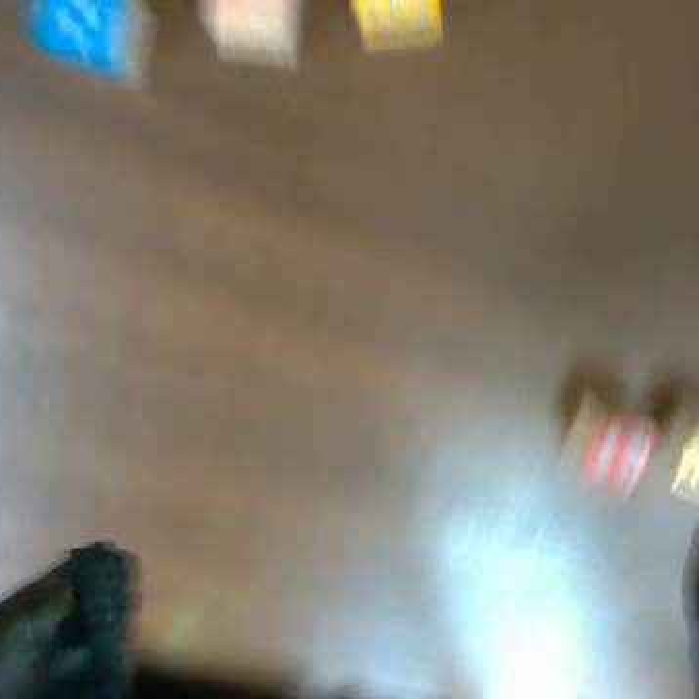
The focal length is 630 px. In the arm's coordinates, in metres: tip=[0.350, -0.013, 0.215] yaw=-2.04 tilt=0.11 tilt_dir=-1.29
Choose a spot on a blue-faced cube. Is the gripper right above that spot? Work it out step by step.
Blue-faced cube: pixel (90, 32)
Where the gripper would land: (351, 247)
Error right in the image ≈ -0.098 m
Error up in the image ≈ 0.089 m
Image right, in the arm's axes = (cos(yaw), sin(yaw)) = (cos(-2.04), sin(-2.04)) = (-0.452, -0.892)
Image up, in the arm's axes = (-sin(yaw), cos(yaw)) = (0.892, -0.452)
Move = error right × image right + error up × image up = -0.098 × (-0.452, -0.892) + 0.089 × (0.892, -0.452) = (0.124, 0.047) m
Goal = tip + move = (0.350, -0.013) + (0.124, 0.047) = (0.474, 0.034) m
Distance to move = √(0.124² + 0.047²) = 0.133 m
Lined up (within 0.02 m)? 0.133 ≥ 0.02, so no
